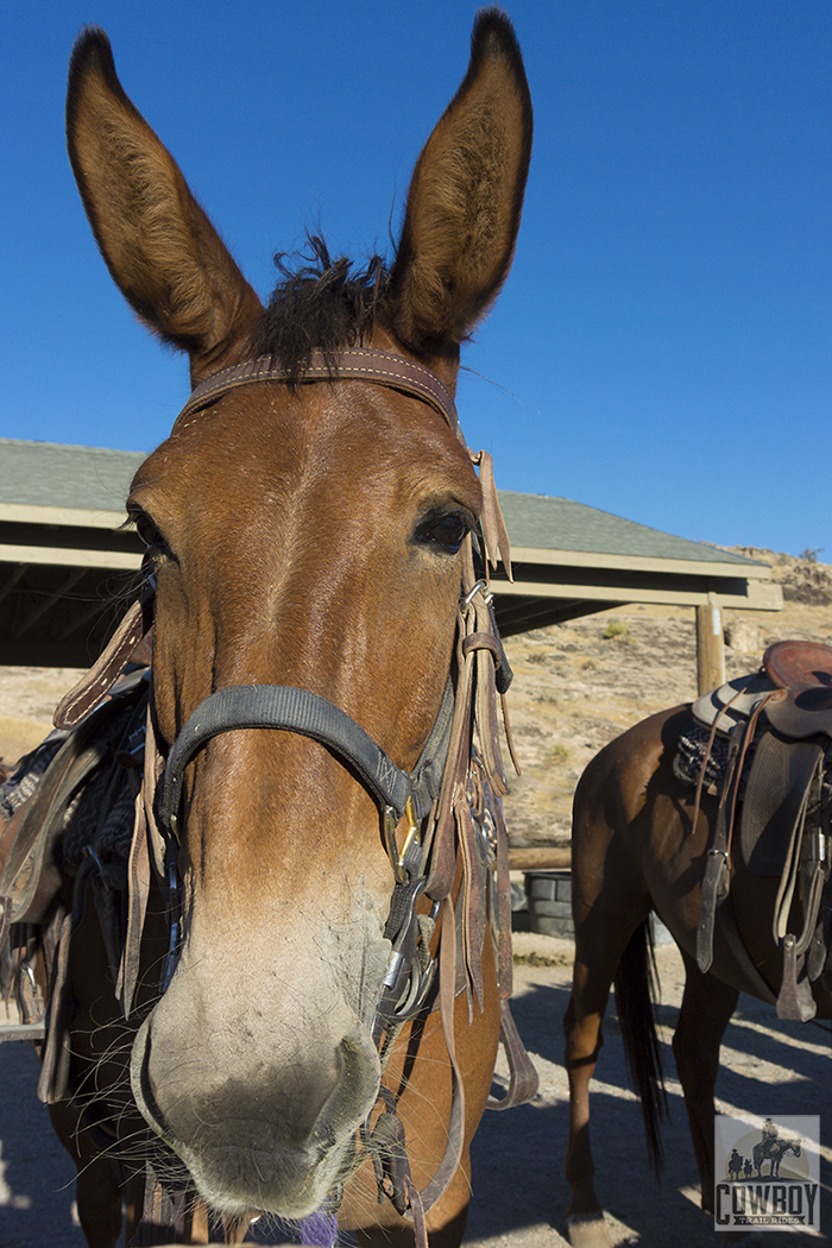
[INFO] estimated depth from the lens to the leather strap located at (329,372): 33 inches
